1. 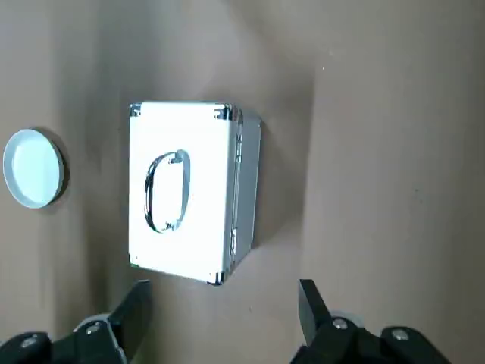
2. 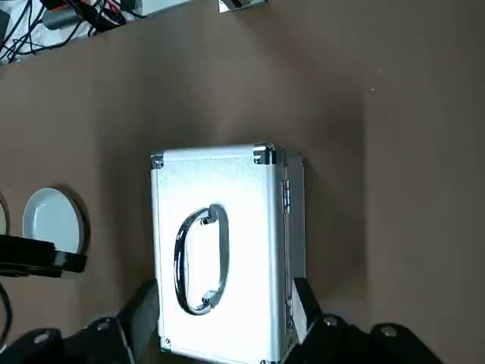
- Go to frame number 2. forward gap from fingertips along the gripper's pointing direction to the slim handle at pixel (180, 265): 122 millimeters
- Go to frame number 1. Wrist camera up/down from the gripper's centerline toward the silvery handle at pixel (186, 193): up
